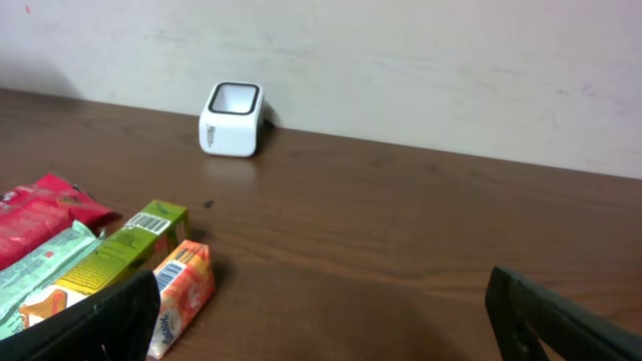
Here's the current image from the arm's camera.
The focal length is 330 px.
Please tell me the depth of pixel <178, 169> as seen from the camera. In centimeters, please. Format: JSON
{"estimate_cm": 46.3}

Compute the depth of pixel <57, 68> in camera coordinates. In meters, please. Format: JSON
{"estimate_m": 0.654}

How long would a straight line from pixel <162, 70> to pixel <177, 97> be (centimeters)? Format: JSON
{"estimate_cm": 5.5}

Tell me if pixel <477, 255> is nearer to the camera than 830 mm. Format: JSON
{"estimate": true}

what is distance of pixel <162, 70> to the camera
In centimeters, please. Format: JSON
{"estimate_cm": 61.5}

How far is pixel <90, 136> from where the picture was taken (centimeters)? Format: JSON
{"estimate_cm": 53.2}

